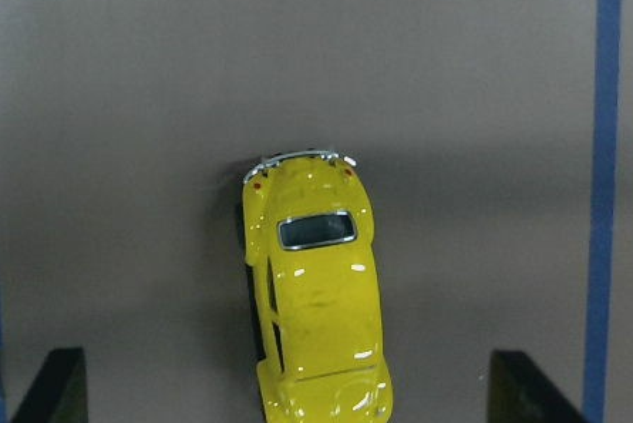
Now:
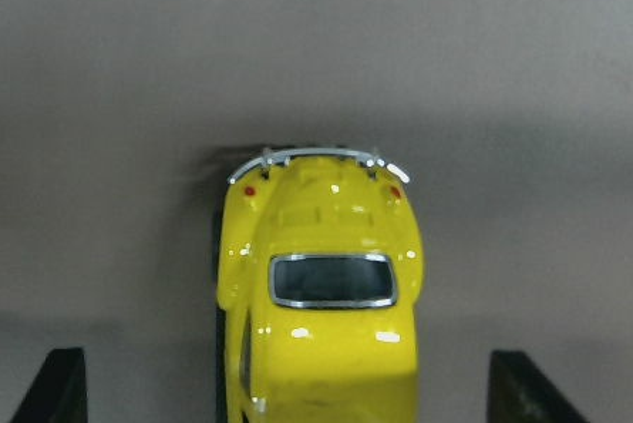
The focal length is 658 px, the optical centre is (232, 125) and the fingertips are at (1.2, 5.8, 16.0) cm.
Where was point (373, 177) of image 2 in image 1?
[333, 165]
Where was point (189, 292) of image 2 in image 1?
[225, 265]
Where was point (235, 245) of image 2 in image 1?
[253, 221]
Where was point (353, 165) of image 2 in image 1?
[319, 160]
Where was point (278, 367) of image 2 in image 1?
[291, 290]
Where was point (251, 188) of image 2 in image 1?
[257, 184]
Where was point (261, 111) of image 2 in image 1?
[256, 135]
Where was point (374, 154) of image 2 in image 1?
[332, 151]
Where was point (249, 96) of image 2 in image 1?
[247, 126]
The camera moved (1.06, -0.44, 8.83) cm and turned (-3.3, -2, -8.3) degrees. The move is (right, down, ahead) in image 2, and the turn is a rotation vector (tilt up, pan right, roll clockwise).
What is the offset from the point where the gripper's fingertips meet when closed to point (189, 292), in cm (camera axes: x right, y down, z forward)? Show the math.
In image 1: (225, 265)
Lens distortion: small
Corrected for the turn = (225, 265) rotated by (3.3, 2, 8.3) degrees = (231, 225)
Disparity in y = 225 - 292 = -67 px
Pixels from centre = 225 - 125 = 100 px
Depth = (focal length * move down - pixels from centre * move ahead) / disparity = (658 * (-0.44) - 100 * 8.83) / (-67) = (-289.52 - 883) / (-67) = -1172.52 / (-67) = 17.5 cm
Right of the camera = (x - centre x) * depth / focal length = (189 - 232) * 17.5 / 658 = -1.1 cm
Down from the camera = (y - centre y) * depth / focal length = (292 - 125) * 17.5 / 658 = 4.4 cm
From the fingertips = (right, down, depth) - fingertips = (-1.1, 4.4, 17.5) - (1.2, 5.8, 16.0) = (-2.3, -1.4, 1.5) cm
Between the fingers? no
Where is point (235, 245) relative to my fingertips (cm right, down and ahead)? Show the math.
In image 1: (253, 221)
Lens distortion: small
Corrected for the turn = (253, 221) rotated by (3.3, 2, 8.3) degrees = (264, 186)
Disparity in y = 186 - 245 = -59 px
Pixels from centre = 186 - 125 = 61 px
Depth = (focal length * move down - pixels from centre * move ahead) / disparity = (658 * (-0.44) - 61 * 8.83) / (-59) = (-289.52 - 538.63) / (-59) = -828.15 / (-59) = 14.0 cm
Right of the camera = (x - centre x) * depth / focal length = (235 - 232) * 14.0 / 658 = 0.1 cm
Down from the camera = (y - centre y) * depth / focal length = (245 - 125) * 14.0 / 658 = 2.6 cm
From the fingertips = (right, down, depth) - fingertips = (0.1, 2.6, 14.0) - (1.2, 5.8, 16.0) = (-1.1, -3.2, -2.0) cm
Between the fingers? no
